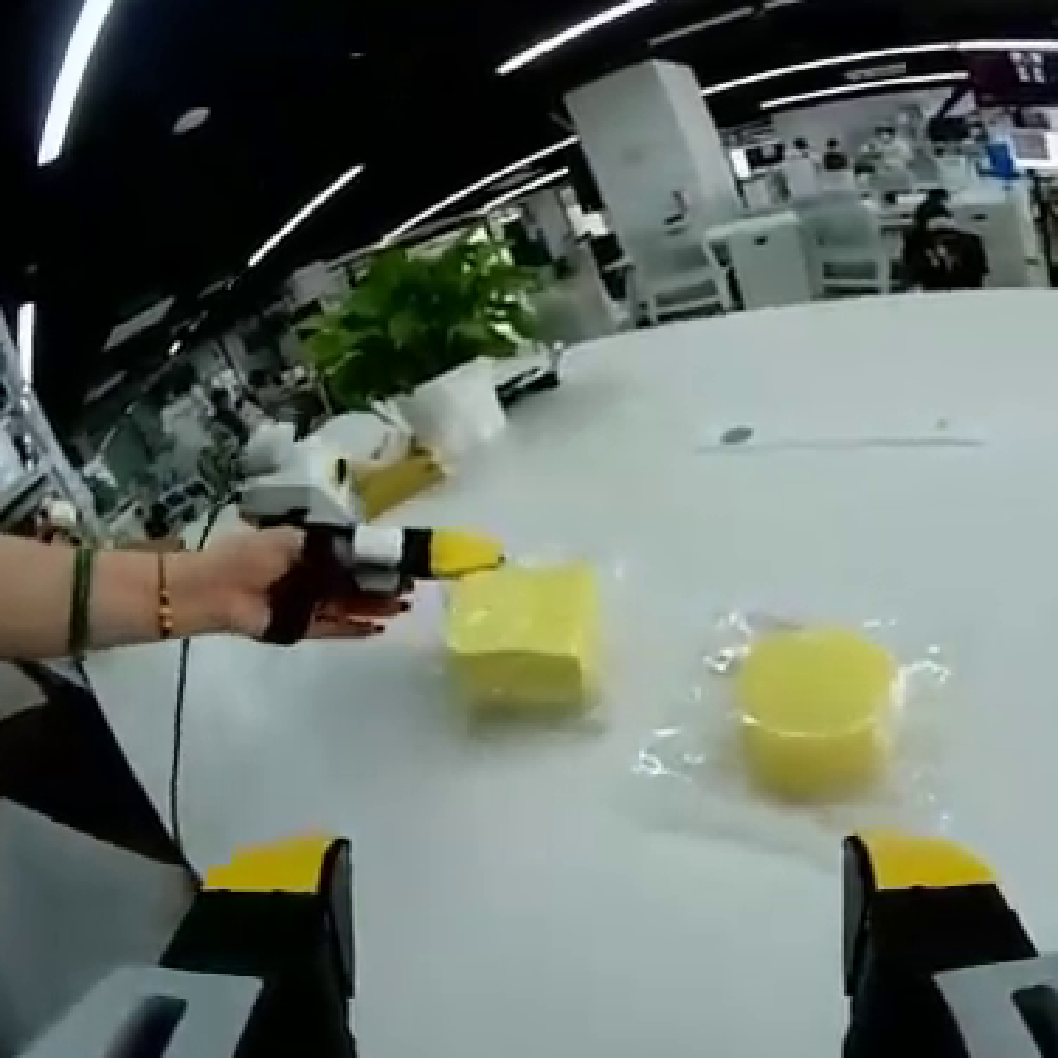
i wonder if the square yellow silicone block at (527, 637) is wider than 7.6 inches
no
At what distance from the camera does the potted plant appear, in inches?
That's 29.0 inches.
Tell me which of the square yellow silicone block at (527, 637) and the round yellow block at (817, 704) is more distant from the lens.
That would be the square yellow silicone block.
